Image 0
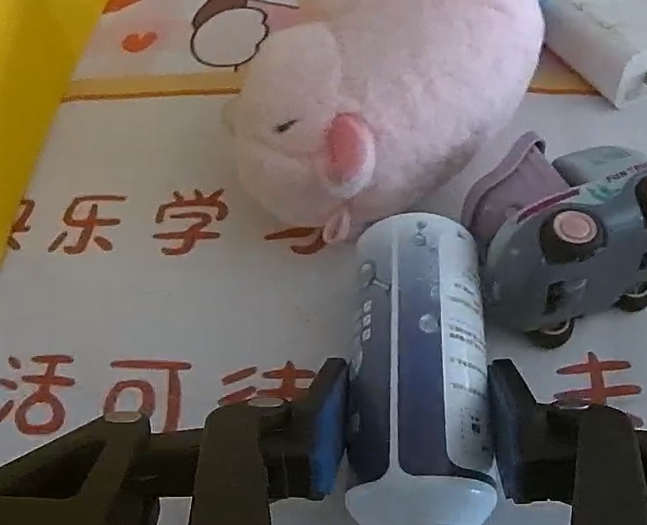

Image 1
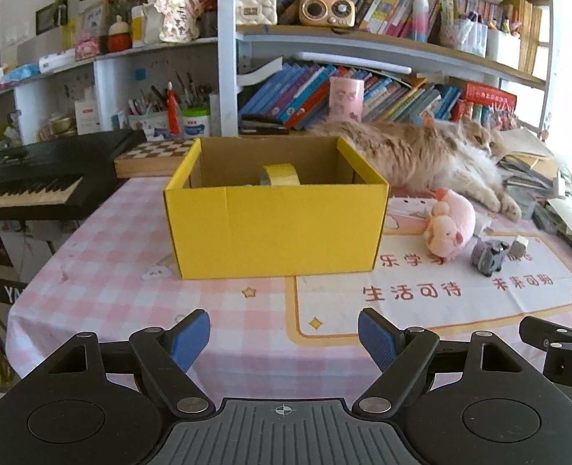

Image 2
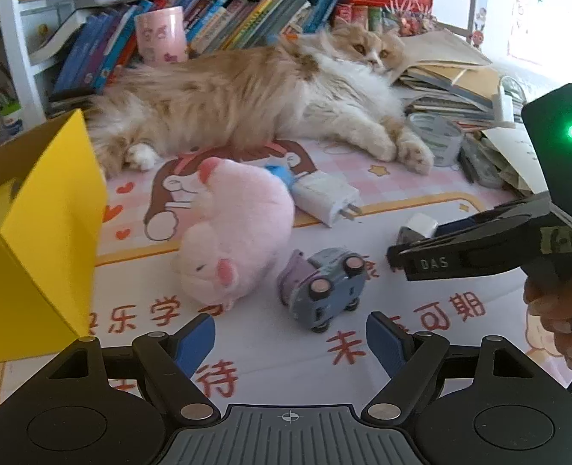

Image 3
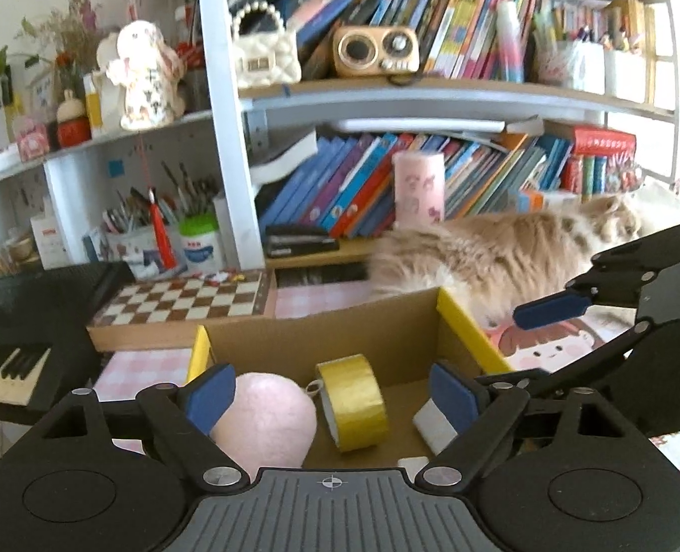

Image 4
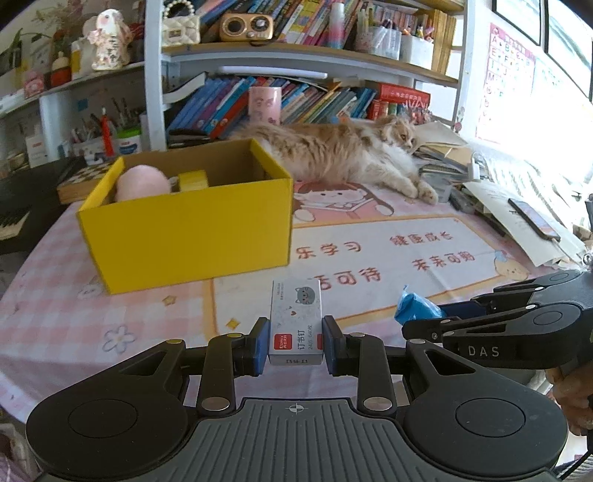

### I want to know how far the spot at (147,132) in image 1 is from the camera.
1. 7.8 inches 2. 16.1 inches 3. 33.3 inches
3

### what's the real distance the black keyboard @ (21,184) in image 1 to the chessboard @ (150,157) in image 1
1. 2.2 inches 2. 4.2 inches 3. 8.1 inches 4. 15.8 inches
4

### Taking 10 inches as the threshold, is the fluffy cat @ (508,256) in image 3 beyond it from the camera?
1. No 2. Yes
2

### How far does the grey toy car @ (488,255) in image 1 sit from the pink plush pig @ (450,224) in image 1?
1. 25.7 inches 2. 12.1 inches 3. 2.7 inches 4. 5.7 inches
3

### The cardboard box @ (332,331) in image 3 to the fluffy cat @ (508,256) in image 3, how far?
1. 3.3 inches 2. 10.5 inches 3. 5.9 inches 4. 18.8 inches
2

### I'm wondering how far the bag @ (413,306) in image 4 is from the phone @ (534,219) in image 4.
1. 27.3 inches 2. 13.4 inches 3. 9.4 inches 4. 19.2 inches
4

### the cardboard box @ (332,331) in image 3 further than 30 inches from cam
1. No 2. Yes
1

